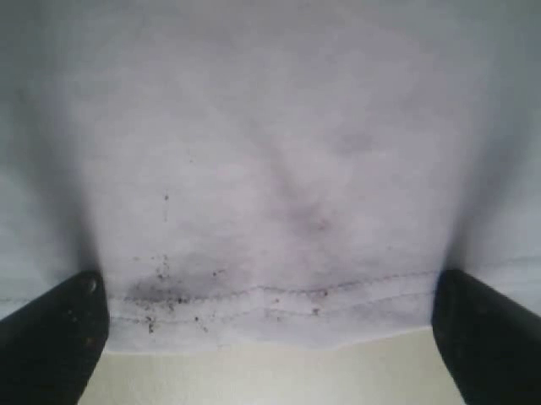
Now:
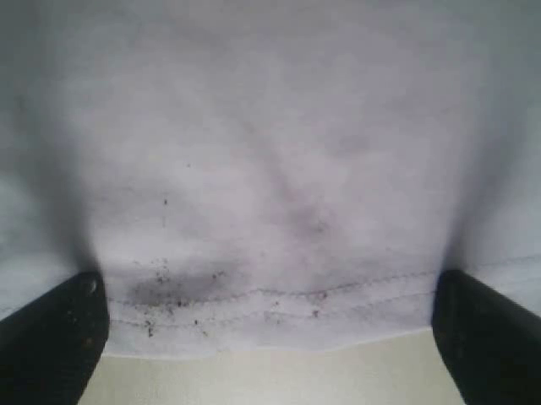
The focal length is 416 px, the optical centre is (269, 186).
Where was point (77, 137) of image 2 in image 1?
[77, 132]
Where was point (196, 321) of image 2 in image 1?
[197, 318]
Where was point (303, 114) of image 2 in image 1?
[306, 111]
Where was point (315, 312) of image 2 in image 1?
[316, 310]
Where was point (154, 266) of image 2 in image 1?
[154, 262]
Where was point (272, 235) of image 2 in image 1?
[273, 233]
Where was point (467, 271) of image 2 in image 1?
[467, 271]
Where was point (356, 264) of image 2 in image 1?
[357, 263]
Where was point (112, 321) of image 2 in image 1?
[113, 318]
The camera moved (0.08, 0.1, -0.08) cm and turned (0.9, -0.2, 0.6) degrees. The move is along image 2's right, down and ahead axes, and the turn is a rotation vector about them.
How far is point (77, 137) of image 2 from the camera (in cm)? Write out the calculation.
In image 1: (77, 132)
Lens distortion: small
Corrected for the turn = (77, 132) rotated by (-0.9, 0.2, -0.6) degrees = (79, 141)
Parallax in y = 141 - 137 = 4 px, too small to triangulate
Estimated depth ≈ 10.9 cm
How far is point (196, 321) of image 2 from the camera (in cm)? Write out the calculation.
In image 1: (197, 318)
Lens distortion: small
Corrected for the turn = (197, 318) rotated by (-0.9, 0.2, -0.6) degrees = (200, 326)
Parallax in y = 326 - 321 = 5 px, too small to triangulate
Estimated depth ≈ 12.4 cm
